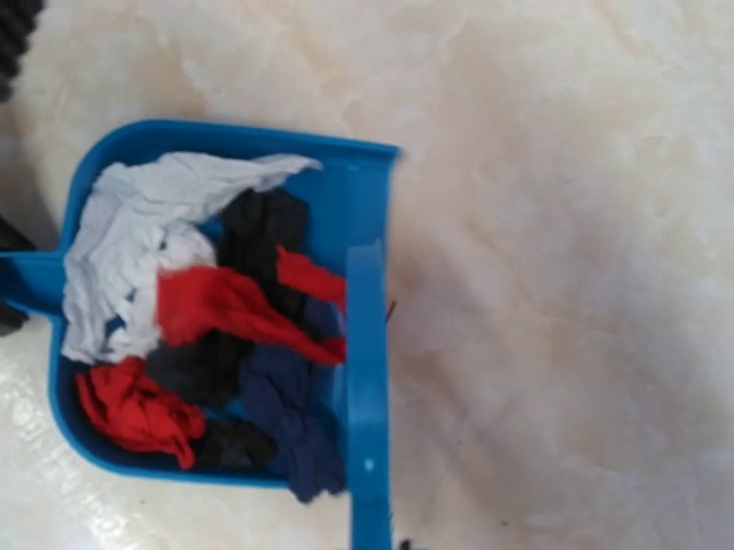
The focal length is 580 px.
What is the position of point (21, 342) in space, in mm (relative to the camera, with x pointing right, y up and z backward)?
(-118, -23, -186)

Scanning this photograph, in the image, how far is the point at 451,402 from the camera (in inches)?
8.67

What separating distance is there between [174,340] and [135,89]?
99 millimetres

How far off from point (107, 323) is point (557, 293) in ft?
0.566

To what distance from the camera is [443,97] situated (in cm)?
23.0

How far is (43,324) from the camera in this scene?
18.8cm

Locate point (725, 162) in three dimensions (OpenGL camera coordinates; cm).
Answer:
(18.4, 5.7, -26.4)

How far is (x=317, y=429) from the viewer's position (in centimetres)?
19.2

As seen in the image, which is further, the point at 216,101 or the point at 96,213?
the point at 216,101

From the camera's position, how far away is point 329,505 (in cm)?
20.6

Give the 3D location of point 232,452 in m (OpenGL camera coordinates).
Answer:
(-0.043, -0.058, -0.186)

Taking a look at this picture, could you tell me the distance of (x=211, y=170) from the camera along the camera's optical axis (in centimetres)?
19.2

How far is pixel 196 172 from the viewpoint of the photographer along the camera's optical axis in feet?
0.625

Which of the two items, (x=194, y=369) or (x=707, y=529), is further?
(x=707, y=529)

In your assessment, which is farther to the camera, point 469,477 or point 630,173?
point 630,173

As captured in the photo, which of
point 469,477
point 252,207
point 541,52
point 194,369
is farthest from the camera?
point 541,52

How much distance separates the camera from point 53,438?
18.6 cm

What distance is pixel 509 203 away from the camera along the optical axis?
23.3 cm

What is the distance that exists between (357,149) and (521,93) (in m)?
0.082

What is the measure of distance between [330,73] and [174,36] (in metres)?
0.062

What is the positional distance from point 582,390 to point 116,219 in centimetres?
19.2

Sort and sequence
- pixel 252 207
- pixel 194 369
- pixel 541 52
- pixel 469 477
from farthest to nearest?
pixel 541 52 → pixel 469 477 → pixel 252 207 → pixel 194 369
